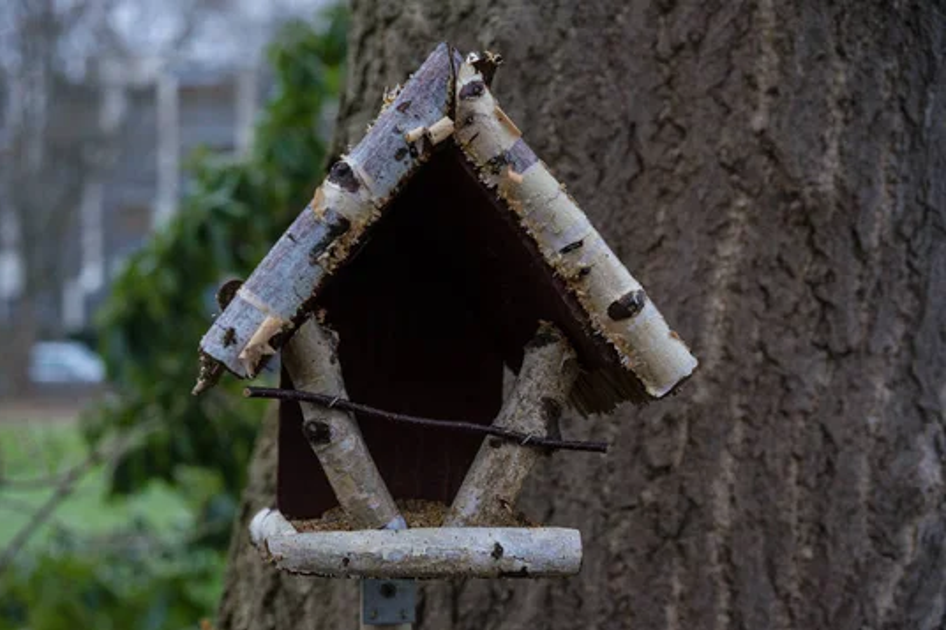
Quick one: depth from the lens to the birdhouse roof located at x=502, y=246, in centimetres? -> 80.9 centimetres
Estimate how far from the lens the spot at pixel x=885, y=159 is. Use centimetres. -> 104.2 centimetres
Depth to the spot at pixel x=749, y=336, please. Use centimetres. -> 104.1 centimetres
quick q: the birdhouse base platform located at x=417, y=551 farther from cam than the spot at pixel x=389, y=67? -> Nope
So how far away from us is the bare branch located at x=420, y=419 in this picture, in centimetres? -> 78.7 centimetres
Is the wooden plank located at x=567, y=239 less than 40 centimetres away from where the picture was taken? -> Nope
